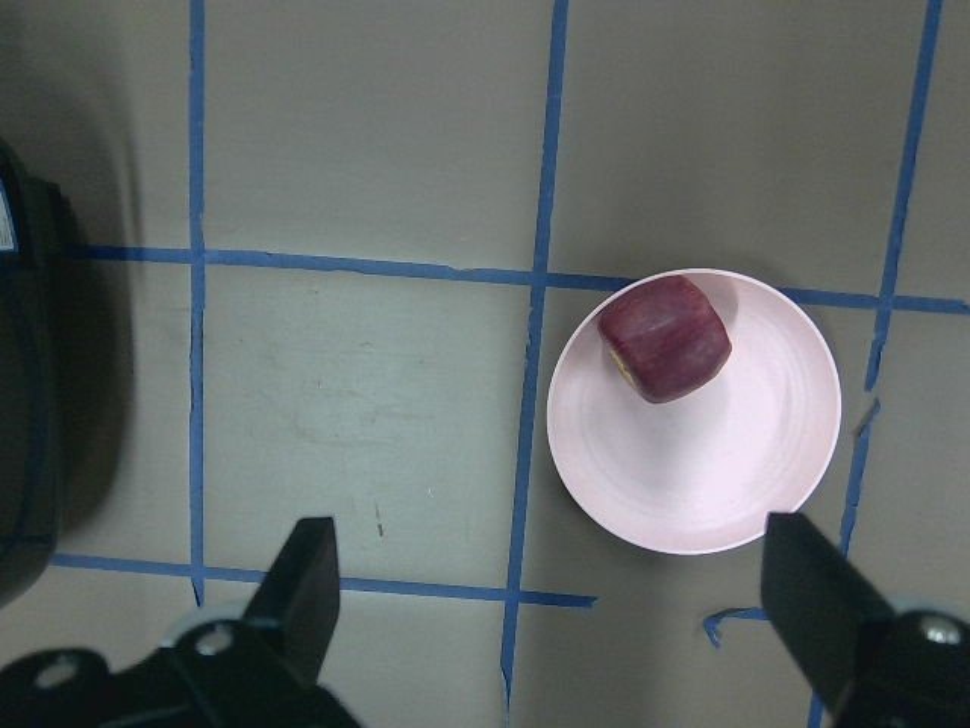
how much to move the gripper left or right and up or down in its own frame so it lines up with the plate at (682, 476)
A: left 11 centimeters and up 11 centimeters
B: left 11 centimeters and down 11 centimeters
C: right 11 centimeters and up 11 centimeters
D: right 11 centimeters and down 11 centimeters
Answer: D: right 11 centimeters and down 11 centimeters
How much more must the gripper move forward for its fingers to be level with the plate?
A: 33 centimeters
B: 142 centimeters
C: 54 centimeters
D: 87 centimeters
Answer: A: 33 centimeters
